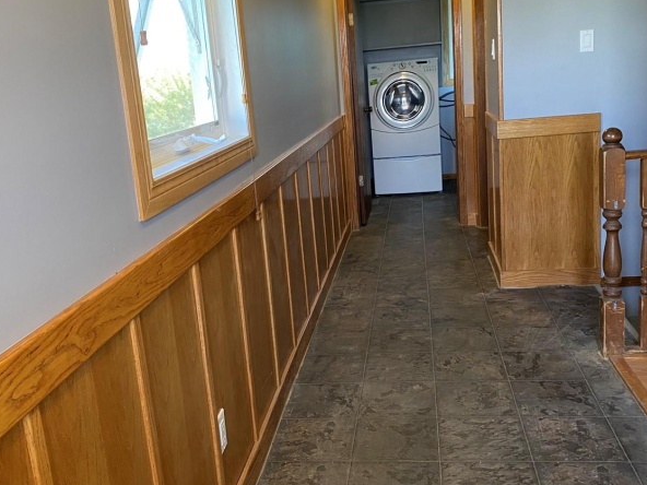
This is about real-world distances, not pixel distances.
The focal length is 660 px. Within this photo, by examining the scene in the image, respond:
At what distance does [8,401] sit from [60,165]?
37 cm

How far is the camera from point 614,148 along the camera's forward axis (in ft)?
8.30

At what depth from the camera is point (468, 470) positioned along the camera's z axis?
209 cm

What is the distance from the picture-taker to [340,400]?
2.59 metres

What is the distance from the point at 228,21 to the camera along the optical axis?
7.14 feet

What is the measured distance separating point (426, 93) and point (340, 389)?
4218 millimetres

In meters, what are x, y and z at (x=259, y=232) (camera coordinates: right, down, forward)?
(-0.23, -0.04, 2.34)

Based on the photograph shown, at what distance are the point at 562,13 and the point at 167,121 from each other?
2462mm

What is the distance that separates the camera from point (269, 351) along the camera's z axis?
7.98 feet

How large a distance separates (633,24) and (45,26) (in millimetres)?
3143

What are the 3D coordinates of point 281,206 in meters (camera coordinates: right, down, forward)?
(-0.17, -0.15, 2.70)

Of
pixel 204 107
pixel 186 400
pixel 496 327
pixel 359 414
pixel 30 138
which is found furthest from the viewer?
pixel 496 327

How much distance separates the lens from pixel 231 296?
197 centimetres

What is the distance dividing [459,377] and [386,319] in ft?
2.44

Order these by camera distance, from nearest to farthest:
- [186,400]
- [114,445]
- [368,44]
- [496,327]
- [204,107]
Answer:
1. [114,445]
2. [186,400]
3. [204,107]
4. [496,327]
5. [368,44]

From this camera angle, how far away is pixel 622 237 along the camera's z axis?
3503mm

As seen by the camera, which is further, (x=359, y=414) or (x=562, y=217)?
(x=562, y=217)

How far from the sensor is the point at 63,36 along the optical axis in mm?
1060

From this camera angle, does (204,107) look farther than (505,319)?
No

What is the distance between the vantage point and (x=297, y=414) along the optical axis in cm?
251

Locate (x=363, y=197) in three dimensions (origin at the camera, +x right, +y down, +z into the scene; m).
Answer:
(0.33, -0.37, 5.44)

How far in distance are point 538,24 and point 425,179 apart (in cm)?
313

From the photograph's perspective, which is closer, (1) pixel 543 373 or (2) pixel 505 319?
(1) pixel 543 373
